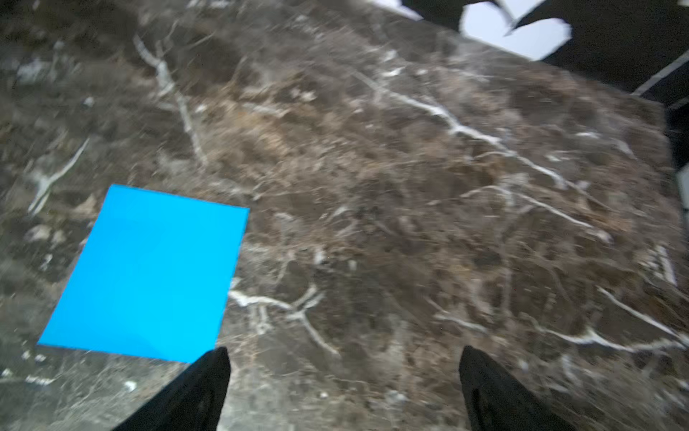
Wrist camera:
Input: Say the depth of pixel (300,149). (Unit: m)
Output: 0.249
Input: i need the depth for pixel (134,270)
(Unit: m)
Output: 0.195
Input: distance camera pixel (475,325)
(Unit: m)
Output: 0.220
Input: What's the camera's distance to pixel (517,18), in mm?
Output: 313
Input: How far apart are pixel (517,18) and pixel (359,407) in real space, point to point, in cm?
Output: 45.6
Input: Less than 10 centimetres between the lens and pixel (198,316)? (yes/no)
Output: No.
